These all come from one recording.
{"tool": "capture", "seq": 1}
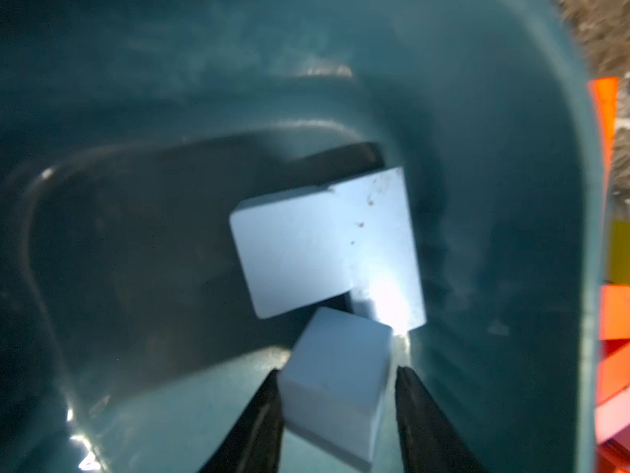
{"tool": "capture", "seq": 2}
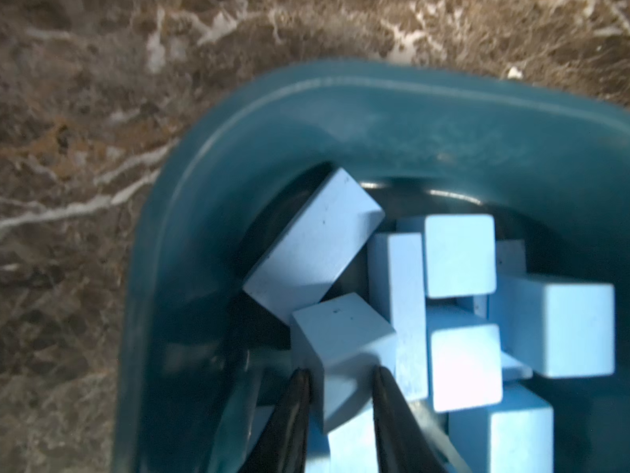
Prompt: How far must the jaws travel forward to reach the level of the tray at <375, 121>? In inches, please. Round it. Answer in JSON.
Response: {"estimate_in": 1}

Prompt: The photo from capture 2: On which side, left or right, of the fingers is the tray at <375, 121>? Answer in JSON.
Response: {"estimate": "right"}

